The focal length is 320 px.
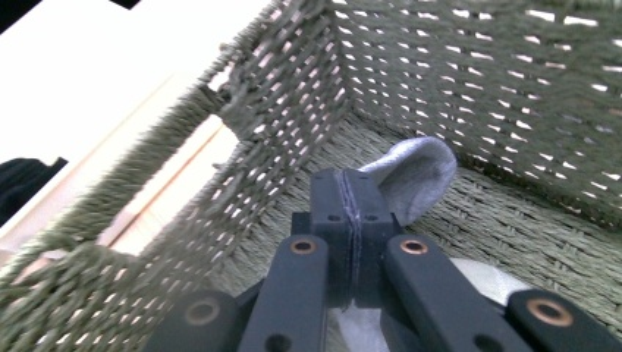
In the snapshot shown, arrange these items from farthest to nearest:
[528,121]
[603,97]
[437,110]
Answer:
[437,110]
[528,121]
[603,97]

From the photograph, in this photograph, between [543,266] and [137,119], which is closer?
[543,266]

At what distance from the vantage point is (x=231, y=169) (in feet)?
0.584

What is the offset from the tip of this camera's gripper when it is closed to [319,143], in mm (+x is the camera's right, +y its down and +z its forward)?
(-2, -30, 121)

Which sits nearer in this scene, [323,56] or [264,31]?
[264,31]

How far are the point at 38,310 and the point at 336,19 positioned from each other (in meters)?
0.201

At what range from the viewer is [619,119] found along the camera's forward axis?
12.1 cm

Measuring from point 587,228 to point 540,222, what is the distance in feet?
0.067

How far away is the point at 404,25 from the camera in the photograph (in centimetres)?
15.4

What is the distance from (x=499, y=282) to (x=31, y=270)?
0.199 meters

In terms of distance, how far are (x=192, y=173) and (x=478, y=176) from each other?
0.219 metres

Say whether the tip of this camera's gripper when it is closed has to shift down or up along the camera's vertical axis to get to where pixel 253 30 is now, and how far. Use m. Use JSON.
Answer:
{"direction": "up", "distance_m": 0.074}

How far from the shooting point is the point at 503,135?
168 millimetres

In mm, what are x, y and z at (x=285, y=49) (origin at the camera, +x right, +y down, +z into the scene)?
(-13, -66, 167)

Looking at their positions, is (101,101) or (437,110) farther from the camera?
(101,101)

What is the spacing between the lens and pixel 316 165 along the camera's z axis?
0.233 meters

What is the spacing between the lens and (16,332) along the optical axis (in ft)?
0.432

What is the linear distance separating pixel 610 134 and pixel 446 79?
0.232ft

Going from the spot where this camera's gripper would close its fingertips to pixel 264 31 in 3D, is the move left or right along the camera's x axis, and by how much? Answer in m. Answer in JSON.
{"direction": "left", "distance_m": 0.031}

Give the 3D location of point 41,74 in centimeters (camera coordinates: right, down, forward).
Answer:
(-33.3, -12.5, 39.3)

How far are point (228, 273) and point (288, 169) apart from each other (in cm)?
8.1

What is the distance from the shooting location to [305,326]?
4.9cm

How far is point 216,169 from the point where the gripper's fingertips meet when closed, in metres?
0.087

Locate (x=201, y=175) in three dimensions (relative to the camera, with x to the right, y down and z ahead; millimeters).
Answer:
(-92, 0, 270)

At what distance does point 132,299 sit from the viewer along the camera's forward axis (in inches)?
6.69

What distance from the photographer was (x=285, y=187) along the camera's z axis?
0.747 ft

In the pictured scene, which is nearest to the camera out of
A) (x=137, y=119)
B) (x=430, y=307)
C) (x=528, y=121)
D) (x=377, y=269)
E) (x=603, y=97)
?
(x=430, y=307)
